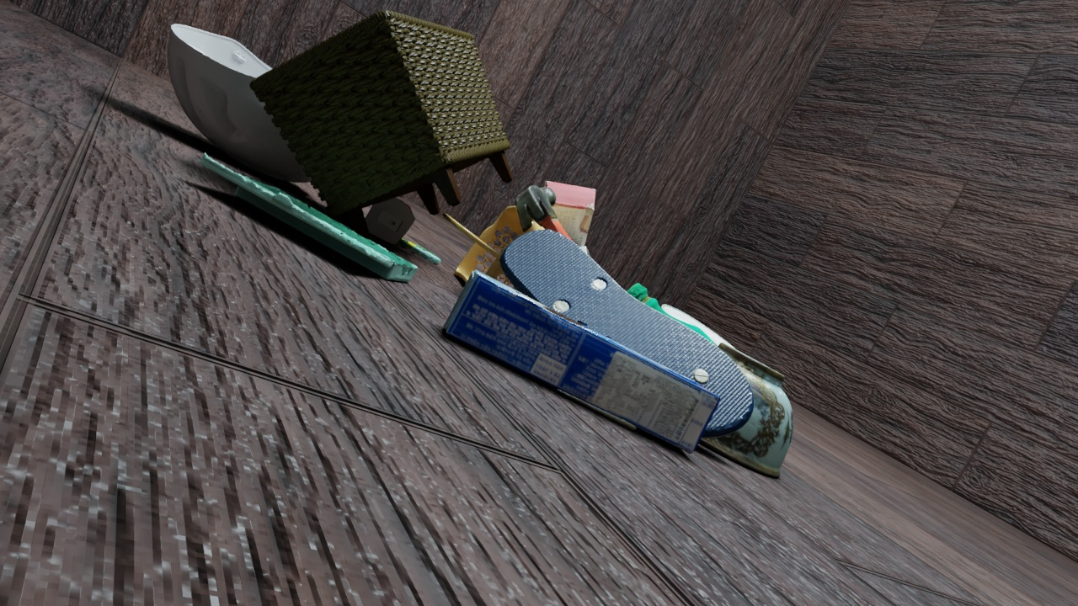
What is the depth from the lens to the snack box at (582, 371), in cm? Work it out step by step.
Edge pixels: (456, 300), (705, 424)
Actual size parallel to the image plane: about 22.8 cm
Size in the image = sqrt((705 - 456)^2 + (424 - 300)^2) = 278 px
Focal length: about 770 px
Distance from the camera = focal length * actual size / size in the image = 770 * 22.8 / 278 = 63.2 cm
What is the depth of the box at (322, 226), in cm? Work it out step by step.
Edge pixels: (200, 160), (411, 278)
Actual size parallel to the image plane: about 23.1 cm
Size in the image = sqrt((411 - 200)^2 + (278 - 160)^2) = 242 px
Distance from the camera = focal length * actual size / size in the image = 770 * 23.1 / 242 = 73.5 cm
